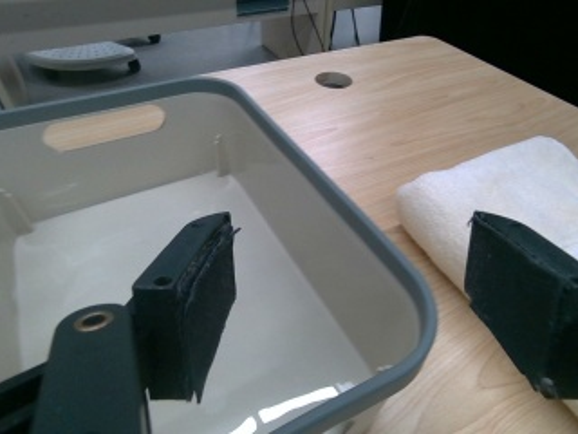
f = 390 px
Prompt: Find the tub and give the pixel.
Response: (201, 181)

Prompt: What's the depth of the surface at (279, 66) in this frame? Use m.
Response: around 0.544 m

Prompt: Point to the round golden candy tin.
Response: not in this picture

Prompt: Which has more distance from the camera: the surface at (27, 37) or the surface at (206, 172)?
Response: the surface at (27, 37)

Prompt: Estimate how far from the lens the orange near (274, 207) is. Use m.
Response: not in this picture

